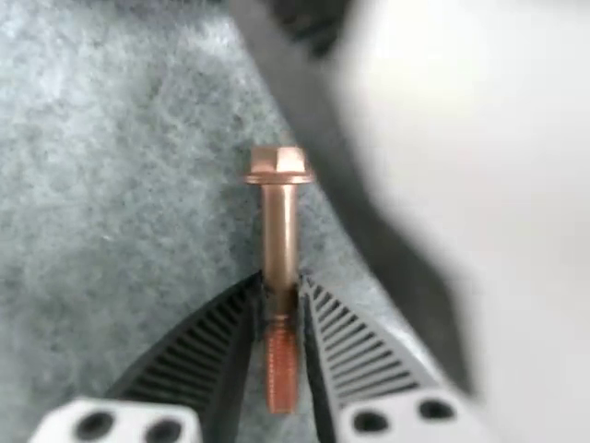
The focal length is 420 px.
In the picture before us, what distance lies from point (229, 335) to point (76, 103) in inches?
2.86

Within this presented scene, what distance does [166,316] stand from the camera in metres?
0.12

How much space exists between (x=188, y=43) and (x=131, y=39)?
0.01 m

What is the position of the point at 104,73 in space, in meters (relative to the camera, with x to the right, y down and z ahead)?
(-0.050, -0.038, 0.108)

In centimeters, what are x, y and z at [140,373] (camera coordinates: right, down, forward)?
(-3.3, 3.2, 8.8)

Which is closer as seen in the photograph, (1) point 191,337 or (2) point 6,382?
(1) point 191,337

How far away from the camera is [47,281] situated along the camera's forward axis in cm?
11.6

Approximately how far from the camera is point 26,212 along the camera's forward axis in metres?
0.12

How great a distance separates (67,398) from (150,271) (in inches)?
1.79

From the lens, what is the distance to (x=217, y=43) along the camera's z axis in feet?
0.35

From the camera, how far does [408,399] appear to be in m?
0.08

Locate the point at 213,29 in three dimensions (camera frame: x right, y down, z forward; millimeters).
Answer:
(-21, -48, 105)

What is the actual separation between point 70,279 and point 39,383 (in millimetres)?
33

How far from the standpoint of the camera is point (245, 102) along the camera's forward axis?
10.8cm

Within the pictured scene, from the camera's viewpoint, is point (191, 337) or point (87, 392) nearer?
point (191, 337)

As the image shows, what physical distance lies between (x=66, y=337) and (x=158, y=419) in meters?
0.06

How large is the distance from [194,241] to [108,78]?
0.156 ft

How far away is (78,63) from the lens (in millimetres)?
108

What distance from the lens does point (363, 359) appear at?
9.1cm

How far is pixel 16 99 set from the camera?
0.362ft
